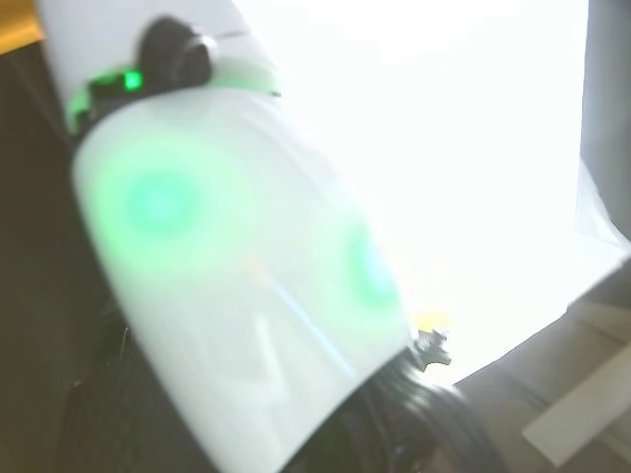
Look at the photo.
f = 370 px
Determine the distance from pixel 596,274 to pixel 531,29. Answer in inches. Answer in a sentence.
The segment joining pixel 596,274 and pixel 531,29 has a length of 17.8 inches.
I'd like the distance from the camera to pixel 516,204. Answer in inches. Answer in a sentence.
Pixel 516,204 sits 21.3 inches from the camera.
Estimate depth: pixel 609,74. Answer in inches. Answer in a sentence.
The distance between the lens and pixel 609,74 is 19.2 inches.
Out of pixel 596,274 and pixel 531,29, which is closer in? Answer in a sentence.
Between pixel 596,274 and pixel 531,29, the lens is nearest to pixel 531,29.
